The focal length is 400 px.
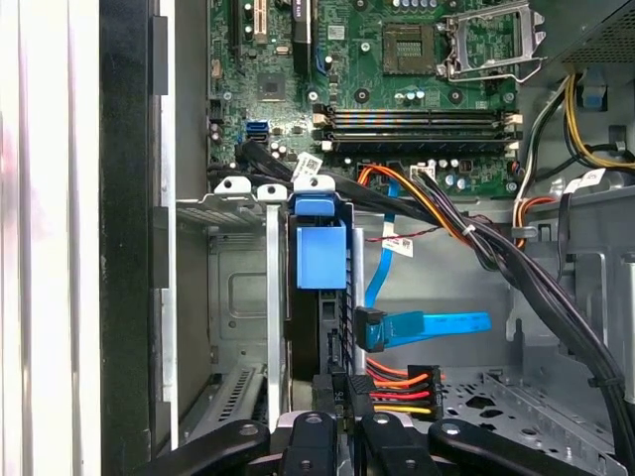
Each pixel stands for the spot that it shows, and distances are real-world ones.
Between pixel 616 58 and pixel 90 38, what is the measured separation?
40.9 centimetres

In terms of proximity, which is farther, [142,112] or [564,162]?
[564,162]

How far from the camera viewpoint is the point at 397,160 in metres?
0.30

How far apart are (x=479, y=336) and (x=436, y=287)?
5.5 cm

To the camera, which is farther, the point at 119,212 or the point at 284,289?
the point at 284,289

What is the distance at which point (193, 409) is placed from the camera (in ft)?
0.81

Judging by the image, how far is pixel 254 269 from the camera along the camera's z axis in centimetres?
32.0

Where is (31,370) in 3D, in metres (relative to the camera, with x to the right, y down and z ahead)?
(-0.233, 0.105, 0.319)

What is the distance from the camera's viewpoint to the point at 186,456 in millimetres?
95

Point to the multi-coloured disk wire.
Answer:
(401, 383)

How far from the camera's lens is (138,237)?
148 millimetres

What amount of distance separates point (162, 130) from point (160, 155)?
0.033 ft

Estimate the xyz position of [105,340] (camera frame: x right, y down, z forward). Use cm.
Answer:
(-7.9, 3.7, 14.7)

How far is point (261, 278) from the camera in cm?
32.0

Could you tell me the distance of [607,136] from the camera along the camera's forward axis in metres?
0.33

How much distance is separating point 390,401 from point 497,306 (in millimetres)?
201

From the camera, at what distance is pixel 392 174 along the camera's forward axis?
0.27 metres

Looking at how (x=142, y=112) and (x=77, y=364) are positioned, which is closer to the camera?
(x=142, y=112)
